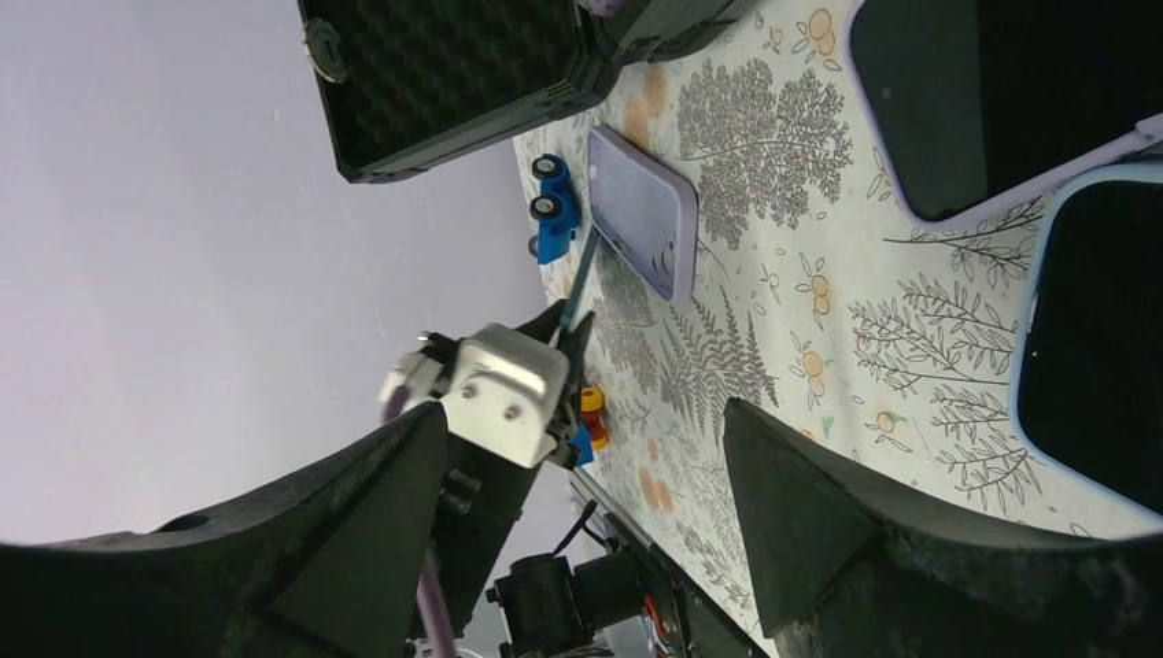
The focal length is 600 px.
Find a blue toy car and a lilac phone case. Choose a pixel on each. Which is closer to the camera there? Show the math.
Blue toy car: at (554, 211), depth ≈ 50.2 cm
Lilac phone case: at (1136, 140), depth ≈ 11.8 cm
Compare the depths: 11.8 < 50.2
Closer to the camera: lilac phone case
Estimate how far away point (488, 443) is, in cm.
24.4
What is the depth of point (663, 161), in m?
0.35
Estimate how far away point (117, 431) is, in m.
0.72
